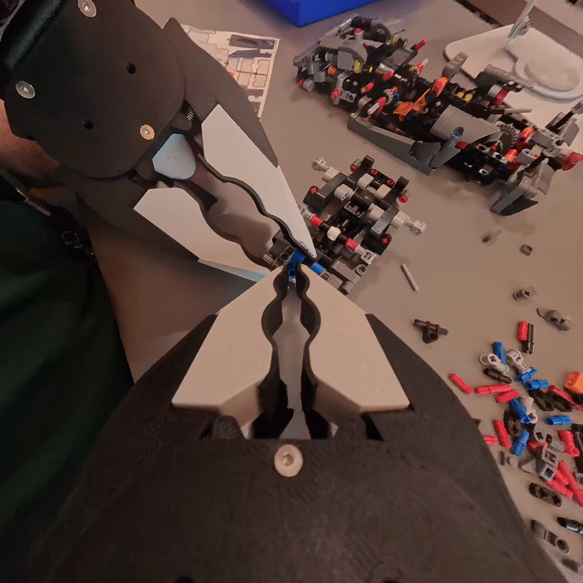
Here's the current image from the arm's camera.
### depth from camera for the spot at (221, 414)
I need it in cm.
6.3

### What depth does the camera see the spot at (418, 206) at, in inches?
8.9

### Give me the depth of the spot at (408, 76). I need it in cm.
24.4

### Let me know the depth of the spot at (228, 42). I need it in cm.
30.8

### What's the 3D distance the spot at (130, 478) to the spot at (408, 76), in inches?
13.8

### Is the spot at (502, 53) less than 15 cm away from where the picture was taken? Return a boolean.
False

